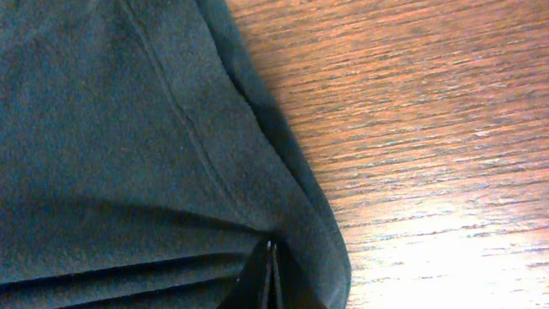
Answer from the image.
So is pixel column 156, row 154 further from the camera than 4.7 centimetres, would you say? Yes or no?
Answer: Yes
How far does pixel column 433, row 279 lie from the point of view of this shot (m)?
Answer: 0.092
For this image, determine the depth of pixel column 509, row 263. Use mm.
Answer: 89
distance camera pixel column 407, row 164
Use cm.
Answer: 8.9
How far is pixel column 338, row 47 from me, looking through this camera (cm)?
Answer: 8.7
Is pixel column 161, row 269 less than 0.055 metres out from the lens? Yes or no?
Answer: No
